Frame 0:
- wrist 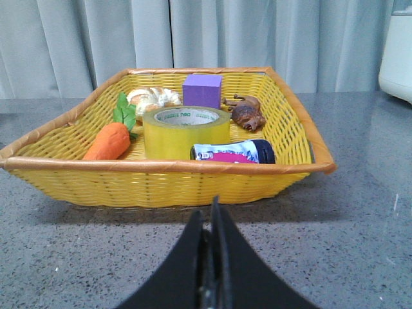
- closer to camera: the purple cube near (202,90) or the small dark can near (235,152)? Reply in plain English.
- The purple cube near (202,90) and the small dark can near (235,152) differ in depth, and the closer of them is the small dark can.
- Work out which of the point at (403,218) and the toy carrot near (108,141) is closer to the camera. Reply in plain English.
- Between the point at (403,218) and the toy carrot near (108,141), the one that comes first in depth is the point at (403,218).
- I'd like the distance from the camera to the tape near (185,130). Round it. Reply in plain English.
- The tape near (185,130) sits 35 centimeters from the camera.
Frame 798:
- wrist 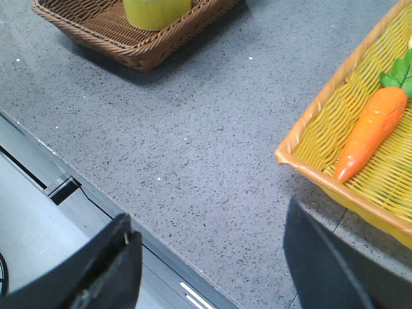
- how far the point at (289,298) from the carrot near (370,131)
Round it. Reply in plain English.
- From the point at (289,298) to the carrot near (370,131) it is 19 centimeters.
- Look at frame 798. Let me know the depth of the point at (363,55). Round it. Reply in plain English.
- From the lens, the point at (363,55) is about 37 centimeters away.
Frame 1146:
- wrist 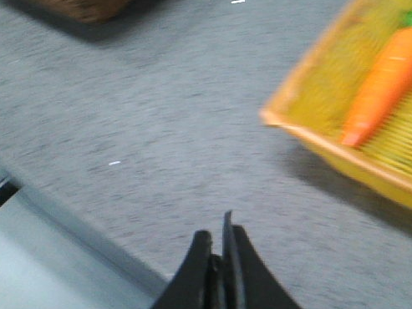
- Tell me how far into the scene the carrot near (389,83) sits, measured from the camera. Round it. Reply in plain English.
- The distance between the lens and the carrot near (389,83) is 33 centimeters.
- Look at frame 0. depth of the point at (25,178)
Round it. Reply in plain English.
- The point at (25,178) lies at roughly 28 centimeters from the camera.
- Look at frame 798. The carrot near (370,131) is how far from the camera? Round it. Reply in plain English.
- Looking through the camera, the carrot near (370,131) is about 33 centimeters away.
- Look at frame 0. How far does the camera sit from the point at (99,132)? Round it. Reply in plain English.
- Seen from the camera, the point at (99,132) lies at a depth of 40 centimeters.
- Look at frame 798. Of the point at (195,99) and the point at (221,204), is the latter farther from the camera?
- No
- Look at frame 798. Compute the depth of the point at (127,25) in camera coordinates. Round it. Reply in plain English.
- The distance from the camera to the point at (127,25) is 53 centimeters.
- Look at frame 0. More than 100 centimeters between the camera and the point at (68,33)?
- No
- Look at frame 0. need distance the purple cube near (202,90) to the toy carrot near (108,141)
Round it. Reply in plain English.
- From the purple cube near (202,90) to the toy carrot near (108,141) it is 19 centimeters.
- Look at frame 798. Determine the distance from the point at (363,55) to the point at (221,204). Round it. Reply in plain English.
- distance from the point at (363,55) to the point at (221,204) is roughly 24 centimeters
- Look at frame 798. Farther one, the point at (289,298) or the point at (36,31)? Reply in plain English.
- As for the point at (289,298) and the point at (36,31), the farther away is the point at (36,31).
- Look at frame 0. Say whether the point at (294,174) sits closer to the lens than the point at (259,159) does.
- Yes
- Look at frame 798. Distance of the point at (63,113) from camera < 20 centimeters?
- No
